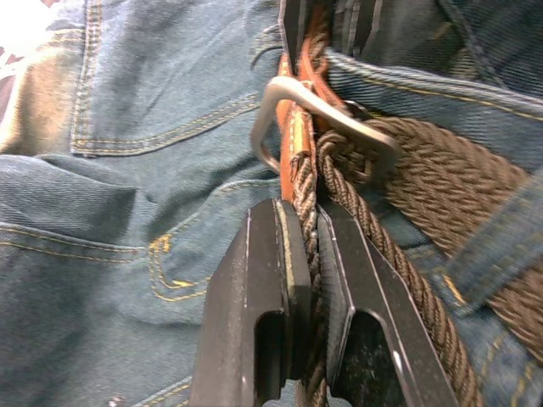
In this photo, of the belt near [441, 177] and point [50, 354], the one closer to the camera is the belt near [441, 177].
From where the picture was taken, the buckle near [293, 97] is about 84 millimeters away.
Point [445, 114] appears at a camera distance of 92 millimeters.
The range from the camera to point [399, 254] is 77 millimeters.
